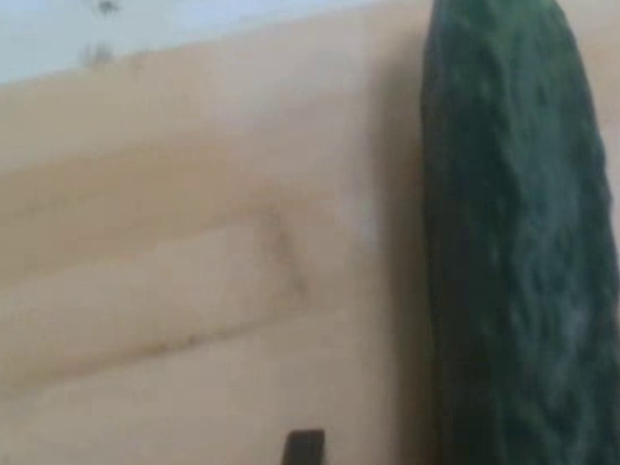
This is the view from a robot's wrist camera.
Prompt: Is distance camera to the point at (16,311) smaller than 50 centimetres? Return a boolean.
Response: true

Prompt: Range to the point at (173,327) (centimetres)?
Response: The depth is 22.1 centimetres.

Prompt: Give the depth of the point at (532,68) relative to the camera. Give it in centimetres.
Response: Its depth is about 20.4 centimetres.

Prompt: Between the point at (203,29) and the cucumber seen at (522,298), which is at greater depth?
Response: The point at (203,29), by depth.

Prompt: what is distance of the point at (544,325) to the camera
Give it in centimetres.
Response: About 18.3 centimetres.

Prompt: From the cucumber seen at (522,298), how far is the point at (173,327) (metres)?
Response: 0.077 metres or so.

